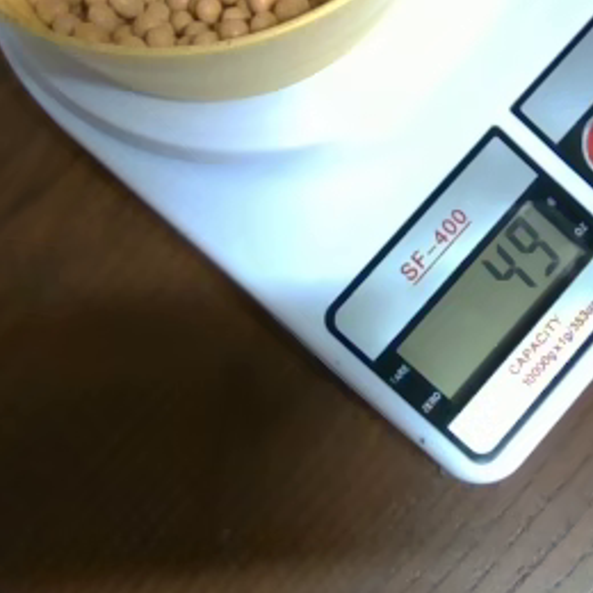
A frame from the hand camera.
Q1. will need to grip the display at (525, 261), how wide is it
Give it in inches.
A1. 0.7 in

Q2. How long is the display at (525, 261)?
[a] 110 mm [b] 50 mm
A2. b

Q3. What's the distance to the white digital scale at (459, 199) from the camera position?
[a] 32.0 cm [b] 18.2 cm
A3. b

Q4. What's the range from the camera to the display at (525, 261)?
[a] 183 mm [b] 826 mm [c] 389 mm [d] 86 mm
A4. a

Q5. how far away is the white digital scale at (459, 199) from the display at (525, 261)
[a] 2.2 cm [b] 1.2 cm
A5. a

